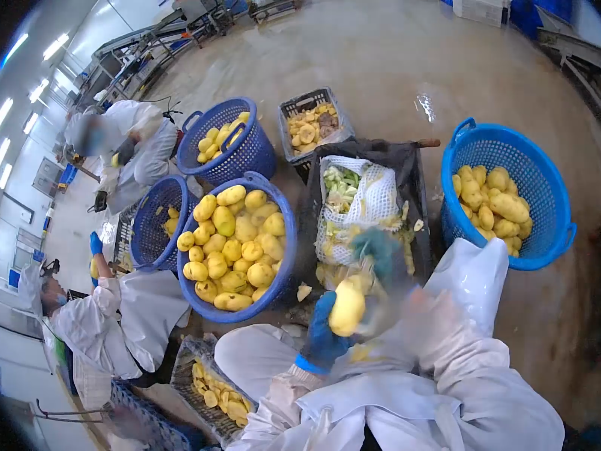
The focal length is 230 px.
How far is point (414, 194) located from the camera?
0.57 m

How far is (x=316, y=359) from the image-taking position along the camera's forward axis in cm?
35.0

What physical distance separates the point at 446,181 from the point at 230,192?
0.63 metres

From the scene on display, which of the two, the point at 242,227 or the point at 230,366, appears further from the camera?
the point at 242,227

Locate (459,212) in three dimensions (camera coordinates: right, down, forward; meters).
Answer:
(0.395, -0.034, 0.480)

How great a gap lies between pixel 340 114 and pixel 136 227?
1084mm

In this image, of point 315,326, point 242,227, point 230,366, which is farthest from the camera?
point 242,227

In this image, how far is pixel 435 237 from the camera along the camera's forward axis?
2.496 ft

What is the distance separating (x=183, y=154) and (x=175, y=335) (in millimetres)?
959

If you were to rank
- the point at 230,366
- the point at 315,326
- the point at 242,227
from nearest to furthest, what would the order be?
the point at 315,326
the point at 230,366
the point at 242,227

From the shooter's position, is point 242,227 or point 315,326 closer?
point 315,326

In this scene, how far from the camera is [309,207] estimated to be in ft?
2.40

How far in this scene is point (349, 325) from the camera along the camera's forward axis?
348 mm

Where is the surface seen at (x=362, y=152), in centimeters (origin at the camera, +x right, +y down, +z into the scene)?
(17.7, -21.5, 63.7)

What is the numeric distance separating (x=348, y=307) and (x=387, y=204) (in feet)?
1.29

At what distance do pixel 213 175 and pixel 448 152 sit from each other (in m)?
0.88

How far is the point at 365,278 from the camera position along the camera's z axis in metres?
0.38

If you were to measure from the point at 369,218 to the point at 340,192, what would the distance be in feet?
0.40

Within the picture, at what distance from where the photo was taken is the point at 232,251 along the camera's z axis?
2.331 ft

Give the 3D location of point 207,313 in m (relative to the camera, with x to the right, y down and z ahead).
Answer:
(-0.281, 0.255, 0.610)

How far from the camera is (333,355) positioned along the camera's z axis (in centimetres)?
35.7

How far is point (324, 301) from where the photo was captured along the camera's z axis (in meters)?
0.38
